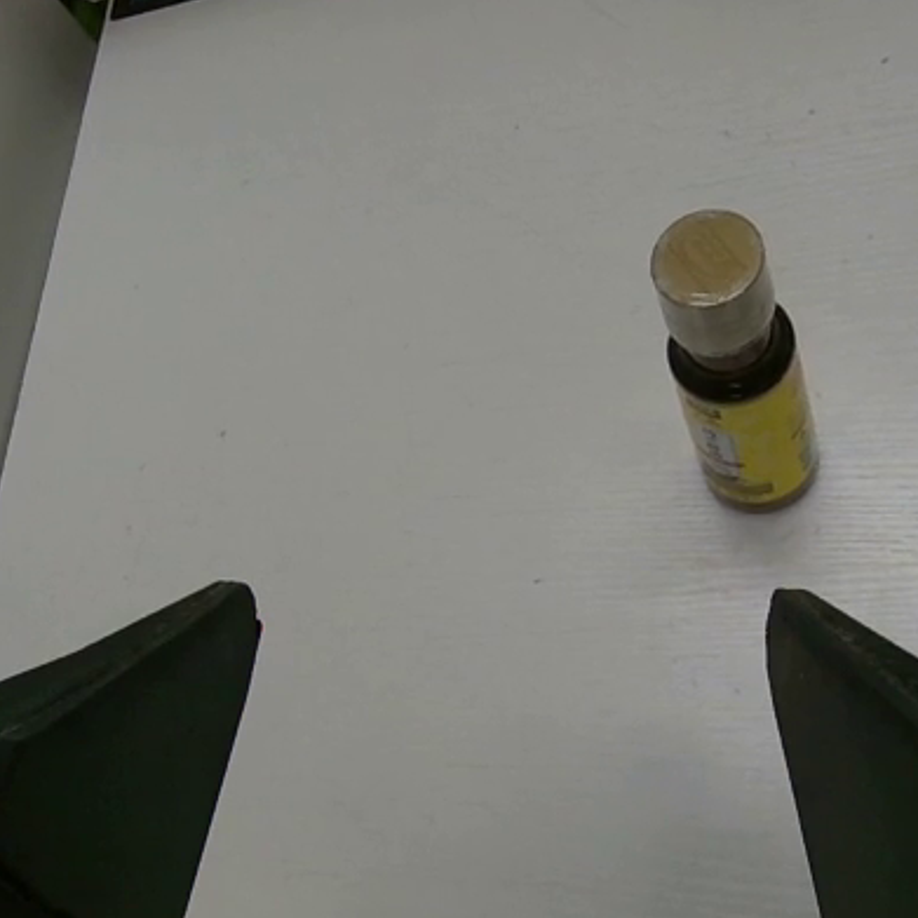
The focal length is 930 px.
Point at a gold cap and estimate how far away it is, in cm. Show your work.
Pixel: (710, 273)
Edge pixels: (693, 212), (735, 352)
Size in pixels = √((735 − 693)² + (352 − 212)²) = 146 px
True size ≈ 3.6 cm
Depth = focal length × true size / size in pixels = 930 × 3.6 / 146 = 22.9 cm
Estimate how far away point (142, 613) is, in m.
0.43
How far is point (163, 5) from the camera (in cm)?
55.6
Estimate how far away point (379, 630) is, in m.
0.39
